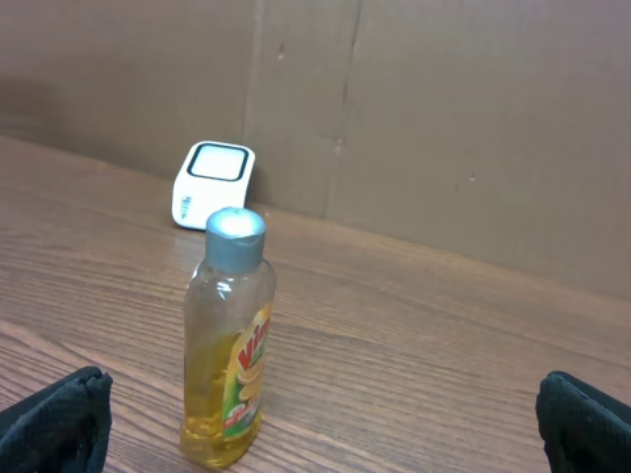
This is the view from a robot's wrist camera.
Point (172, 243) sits 21 inches from the camera.
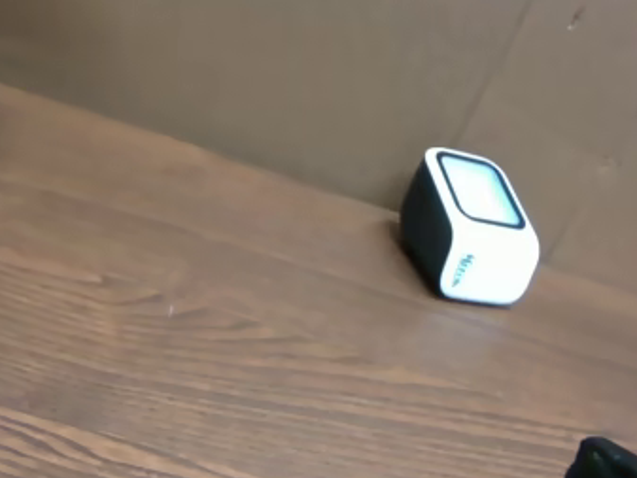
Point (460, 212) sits 20 inches from the camera.
